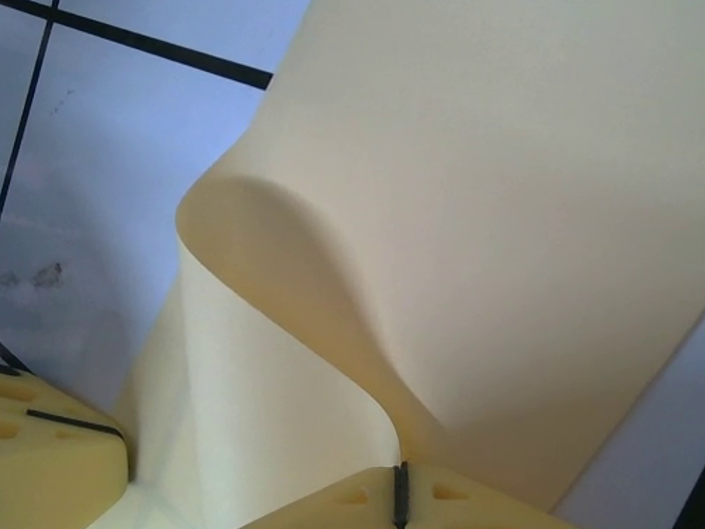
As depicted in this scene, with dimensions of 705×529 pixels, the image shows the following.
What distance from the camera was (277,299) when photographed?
0.116m

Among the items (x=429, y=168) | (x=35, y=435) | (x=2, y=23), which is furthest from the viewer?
(x=2, y=23)

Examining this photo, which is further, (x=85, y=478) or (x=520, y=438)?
(x=85, y=478)

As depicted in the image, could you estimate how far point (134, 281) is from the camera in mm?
144

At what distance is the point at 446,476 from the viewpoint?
0.082m

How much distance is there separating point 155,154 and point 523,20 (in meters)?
0.093

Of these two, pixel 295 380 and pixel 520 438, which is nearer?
pixel 520 438

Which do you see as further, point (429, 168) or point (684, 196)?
point (429, 168)

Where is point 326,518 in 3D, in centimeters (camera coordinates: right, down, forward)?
(-0.3, 3.3, 7.1)

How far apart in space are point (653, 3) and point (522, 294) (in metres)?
0.048

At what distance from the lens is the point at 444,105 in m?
0.100

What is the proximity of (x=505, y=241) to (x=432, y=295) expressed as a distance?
1.6 centimetres

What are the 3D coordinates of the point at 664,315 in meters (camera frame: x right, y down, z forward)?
(0.046, 0.007, 0.078)

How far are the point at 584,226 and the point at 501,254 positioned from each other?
0.046ft

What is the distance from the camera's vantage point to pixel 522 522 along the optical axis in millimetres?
67

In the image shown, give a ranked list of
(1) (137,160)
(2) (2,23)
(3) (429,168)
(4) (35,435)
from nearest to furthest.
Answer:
1. (3) (429,168)
2. (4) (35,435)
3. (1) (137,160)
4. (2) (2,23)

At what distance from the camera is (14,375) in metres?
0.151

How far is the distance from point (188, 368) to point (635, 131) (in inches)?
4.09

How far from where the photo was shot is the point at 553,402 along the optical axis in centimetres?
8.5

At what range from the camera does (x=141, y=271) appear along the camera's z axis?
0.469 ft

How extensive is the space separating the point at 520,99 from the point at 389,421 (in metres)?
0.060

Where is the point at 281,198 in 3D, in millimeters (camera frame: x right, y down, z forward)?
(-15, -14, 119)

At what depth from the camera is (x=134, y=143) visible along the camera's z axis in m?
0.148
